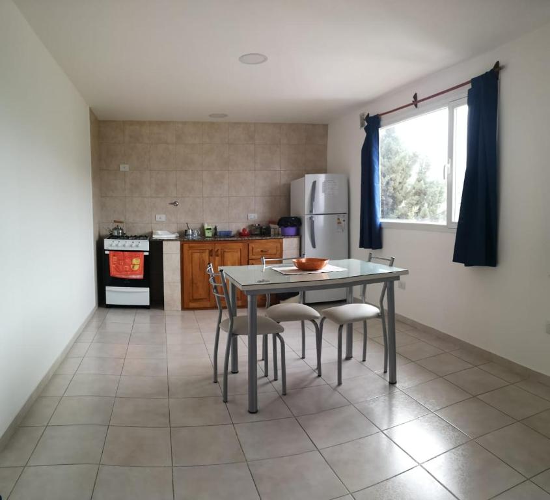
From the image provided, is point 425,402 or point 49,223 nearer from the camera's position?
point 425,402

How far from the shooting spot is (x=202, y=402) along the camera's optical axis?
2781mm

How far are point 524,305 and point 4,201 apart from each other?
354cm

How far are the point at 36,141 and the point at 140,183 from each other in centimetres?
280

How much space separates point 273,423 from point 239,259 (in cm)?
319

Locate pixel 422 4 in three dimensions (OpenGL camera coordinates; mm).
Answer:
(898, 1493, -2584)

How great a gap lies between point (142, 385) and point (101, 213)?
3277mm

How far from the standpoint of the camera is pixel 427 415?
102 inches

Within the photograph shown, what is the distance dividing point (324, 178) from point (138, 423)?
12.6 ft

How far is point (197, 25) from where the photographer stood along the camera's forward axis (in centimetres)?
284

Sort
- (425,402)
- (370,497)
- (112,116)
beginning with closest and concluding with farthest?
(370,497) → (425,402) → (112,116)

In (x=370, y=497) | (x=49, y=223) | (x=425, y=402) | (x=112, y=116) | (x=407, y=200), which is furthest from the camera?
(x=112, y=116)

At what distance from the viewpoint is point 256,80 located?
4051 millimetres

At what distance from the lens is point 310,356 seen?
3637 mm

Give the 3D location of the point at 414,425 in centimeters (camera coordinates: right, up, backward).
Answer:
(81, -102, -246)

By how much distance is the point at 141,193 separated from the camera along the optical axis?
5.76 meters

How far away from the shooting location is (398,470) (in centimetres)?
204

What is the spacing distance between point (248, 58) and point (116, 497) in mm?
3114

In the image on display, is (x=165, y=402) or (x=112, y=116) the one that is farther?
(x=112, y=116)

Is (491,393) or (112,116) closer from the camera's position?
(491,393)

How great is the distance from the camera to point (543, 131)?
3.00 metres

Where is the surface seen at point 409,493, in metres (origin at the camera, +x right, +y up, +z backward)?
(0.59, -1.07, -1.88)

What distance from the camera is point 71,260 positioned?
3961 mm
